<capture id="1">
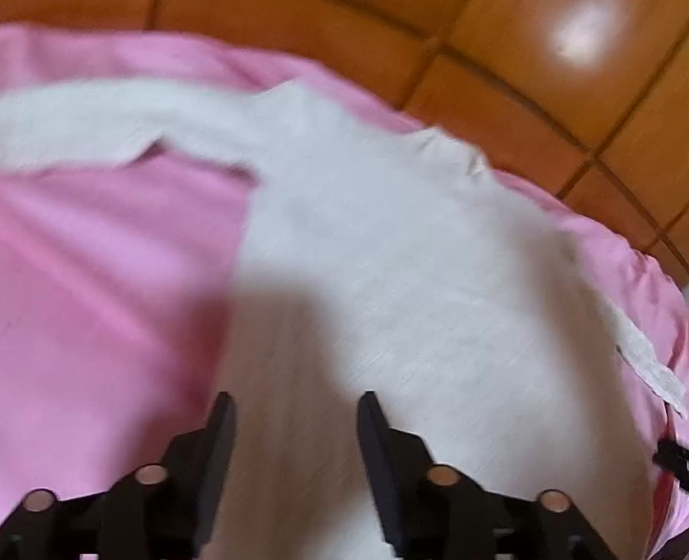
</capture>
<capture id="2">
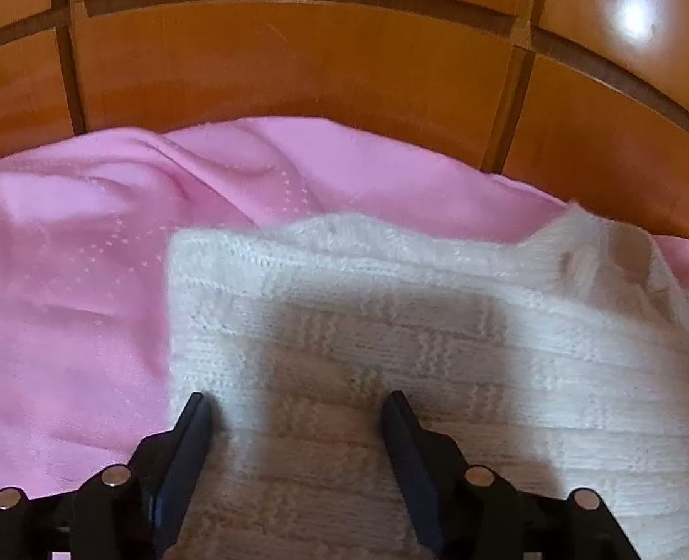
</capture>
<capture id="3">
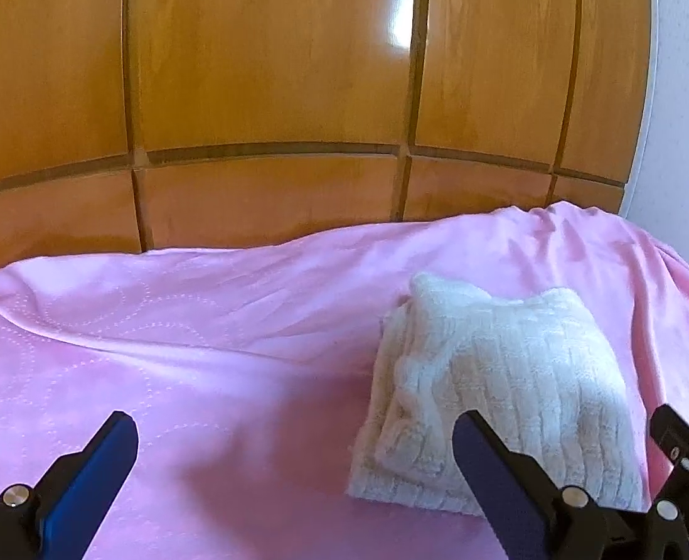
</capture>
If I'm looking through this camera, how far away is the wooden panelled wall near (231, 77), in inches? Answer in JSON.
{"result_in": 16.8}
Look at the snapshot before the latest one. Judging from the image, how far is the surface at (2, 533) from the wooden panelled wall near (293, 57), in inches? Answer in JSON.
{"result_in": 14.0}
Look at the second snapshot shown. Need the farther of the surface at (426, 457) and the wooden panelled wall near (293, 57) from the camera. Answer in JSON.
{"result": "wooden panelled wall near (293, 57)"}
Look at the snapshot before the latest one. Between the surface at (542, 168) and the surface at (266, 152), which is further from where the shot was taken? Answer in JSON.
{"result": "surface at (542, 168)"}
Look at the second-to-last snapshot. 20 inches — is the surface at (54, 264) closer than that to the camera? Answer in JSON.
{"result": true}
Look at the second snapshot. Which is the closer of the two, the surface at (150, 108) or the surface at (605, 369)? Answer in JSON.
{"result": "surface at (605, 369)"}
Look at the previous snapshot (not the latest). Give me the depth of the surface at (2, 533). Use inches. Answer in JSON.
{"result_in": 1.7}
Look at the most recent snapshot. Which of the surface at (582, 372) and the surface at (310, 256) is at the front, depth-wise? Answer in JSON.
{"result": "surface at (582, 372)"}
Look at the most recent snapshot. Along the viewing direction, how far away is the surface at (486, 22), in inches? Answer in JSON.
{"result_in": 19.7}
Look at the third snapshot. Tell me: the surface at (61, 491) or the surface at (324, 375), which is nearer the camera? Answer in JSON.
{"result": "surface at (61, 491)"}
